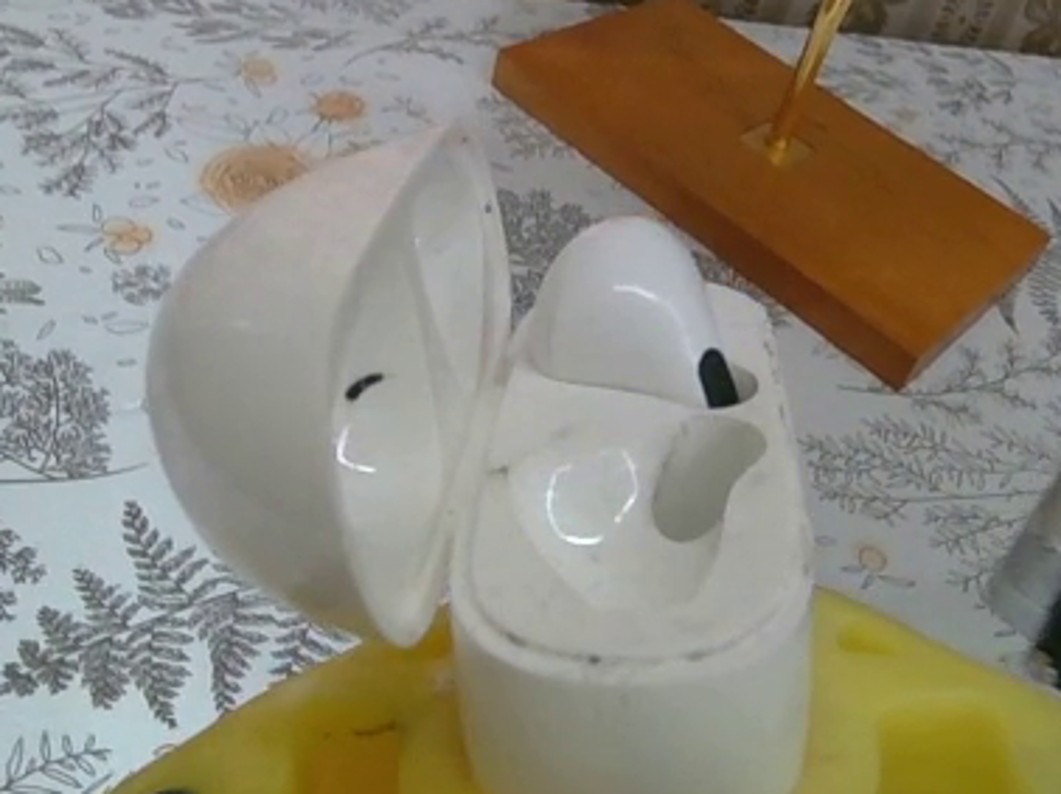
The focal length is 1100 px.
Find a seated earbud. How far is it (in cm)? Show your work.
Pixel: (627, 321)
Opposite edges: (541, 288), (717, 320)
Size in the image = sqrt((717 - 541)^2 + (320 - 288)^2) = 179 px
Real size ≈ 1.3 cm
Depth = focal length * real size / size in the image = 1100 * 1.3 / 179 = 8.0 cm
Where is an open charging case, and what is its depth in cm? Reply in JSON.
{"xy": [624, 565], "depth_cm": 6.0}
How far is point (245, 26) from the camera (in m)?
0.454
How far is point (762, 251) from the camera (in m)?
0.401
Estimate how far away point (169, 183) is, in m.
0.372
